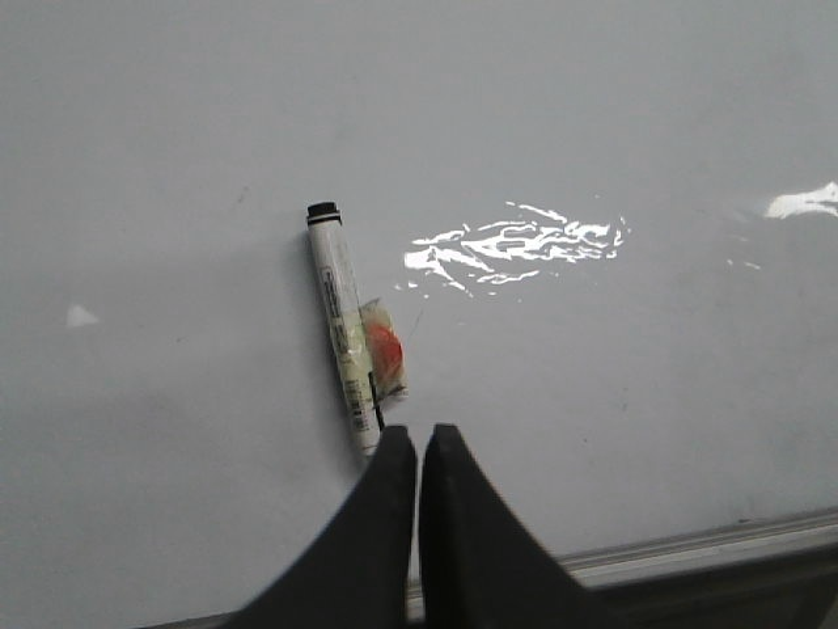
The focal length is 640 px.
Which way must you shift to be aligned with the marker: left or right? Left
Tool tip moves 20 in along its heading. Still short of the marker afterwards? Nope
